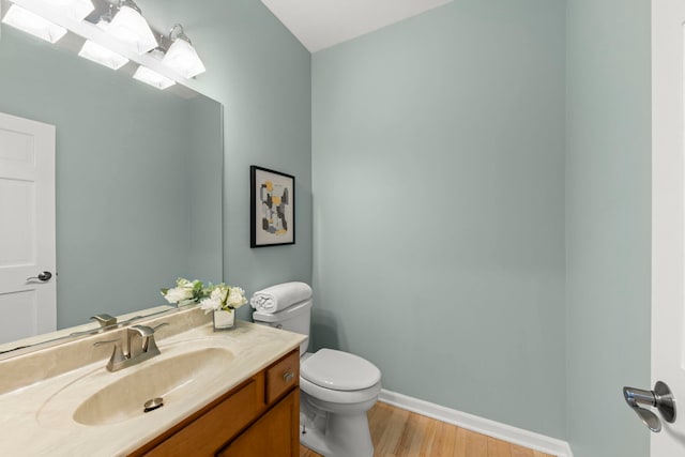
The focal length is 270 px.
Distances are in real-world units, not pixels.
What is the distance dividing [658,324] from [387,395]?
67.6 inches

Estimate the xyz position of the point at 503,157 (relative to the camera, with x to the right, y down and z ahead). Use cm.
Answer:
(93, -41, 158)

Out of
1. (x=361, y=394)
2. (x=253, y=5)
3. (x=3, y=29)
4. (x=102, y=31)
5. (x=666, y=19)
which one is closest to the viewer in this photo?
(x=666, y=19)

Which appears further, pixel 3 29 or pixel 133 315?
pixel 133 315

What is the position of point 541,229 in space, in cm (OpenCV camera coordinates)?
(110, 1, 151)

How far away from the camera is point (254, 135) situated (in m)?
1.67

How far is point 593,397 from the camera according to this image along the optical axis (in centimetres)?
110

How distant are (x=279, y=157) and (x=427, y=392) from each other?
1.85 meters

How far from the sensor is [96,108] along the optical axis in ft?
3.18

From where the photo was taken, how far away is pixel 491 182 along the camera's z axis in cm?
162

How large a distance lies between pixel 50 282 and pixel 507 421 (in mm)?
2243

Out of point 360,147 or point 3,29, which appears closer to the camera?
point 3,29

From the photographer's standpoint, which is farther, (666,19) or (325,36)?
(325,36)

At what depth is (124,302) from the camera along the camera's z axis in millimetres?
1059

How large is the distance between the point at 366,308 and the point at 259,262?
2.75ft

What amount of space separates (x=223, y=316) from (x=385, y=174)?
1331 mm

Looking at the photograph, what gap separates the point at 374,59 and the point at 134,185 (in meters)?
1.72

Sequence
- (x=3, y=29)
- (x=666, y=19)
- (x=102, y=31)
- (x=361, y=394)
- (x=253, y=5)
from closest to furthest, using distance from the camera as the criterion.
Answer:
1. (x=666, y=19)
2. (x=3, y=29)
3. (x=102, y=31)
4. (x=361, y=394)
5. (x=253, y=5)

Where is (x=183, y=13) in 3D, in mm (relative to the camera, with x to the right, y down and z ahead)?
(-742, -1004, 1274)

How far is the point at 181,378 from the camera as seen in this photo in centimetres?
101

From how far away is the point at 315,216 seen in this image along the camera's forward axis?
2.19 m

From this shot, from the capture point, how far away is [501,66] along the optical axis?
159 centimetres

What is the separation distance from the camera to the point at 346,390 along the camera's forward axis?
136 centimetres
